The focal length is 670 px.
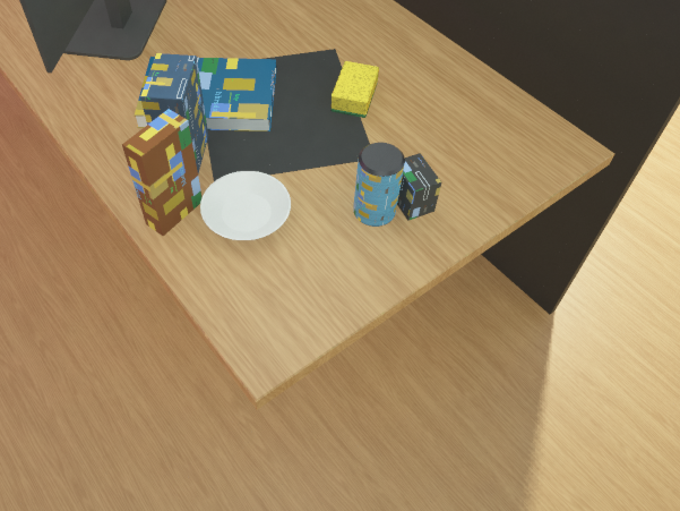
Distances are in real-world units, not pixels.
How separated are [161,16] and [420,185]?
696mm

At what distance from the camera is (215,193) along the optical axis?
1042 millimetres

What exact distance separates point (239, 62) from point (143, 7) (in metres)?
0.289

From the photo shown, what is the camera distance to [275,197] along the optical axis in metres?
1.049

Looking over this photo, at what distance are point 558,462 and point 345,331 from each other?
797mm

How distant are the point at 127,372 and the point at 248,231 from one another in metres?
0.714

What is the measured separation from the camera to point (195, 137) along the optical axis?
1.039 metres

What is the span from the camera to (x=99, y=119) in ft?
3.774

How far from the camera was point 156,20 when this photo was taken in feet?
4.306

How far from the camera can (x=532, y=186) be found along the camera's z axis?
110.2cm

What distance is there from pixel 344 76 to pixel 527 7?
0.383m

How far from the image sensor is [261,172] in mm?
1062

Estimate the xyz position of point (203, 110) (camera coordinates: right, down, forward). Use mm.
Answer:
(-224, -237, 1077)

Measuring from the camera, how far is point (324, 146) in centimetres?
113.4

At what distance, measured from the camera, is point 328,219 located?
41.06 inches

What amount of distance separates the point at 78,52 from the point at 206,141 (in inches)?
13.95

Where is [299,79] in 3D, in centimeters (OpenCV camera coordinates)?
(-7.6, -32.4, 123.1)

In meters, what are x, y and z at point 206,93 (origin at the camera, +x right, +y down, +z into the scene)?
(-0.235, -0.285, 1.159)
